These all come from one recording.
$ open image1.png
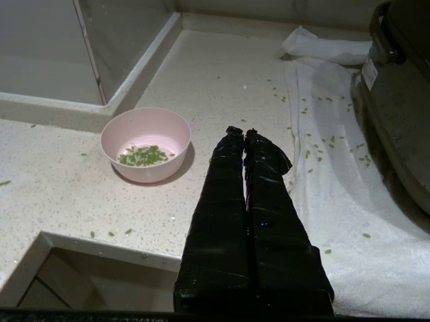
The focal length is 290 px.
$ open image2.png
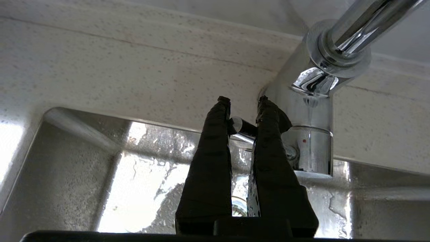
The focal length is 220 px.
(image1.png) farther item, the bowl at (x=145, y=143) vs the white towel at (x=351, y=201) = bowl
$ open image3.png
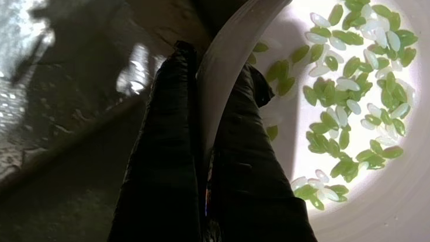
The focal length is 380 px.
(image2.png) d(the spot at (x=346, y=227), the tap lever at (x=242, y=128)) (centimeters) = 39.1
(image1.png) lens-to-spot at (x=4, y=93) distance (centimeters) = 45.1
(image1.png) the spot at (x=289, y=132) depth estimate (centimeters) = 47.8
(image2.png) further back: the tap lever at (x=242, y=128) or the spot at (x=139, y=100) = spot at (x=139, y=100)
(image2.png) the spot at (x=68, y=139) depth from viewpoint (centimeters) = 26.2
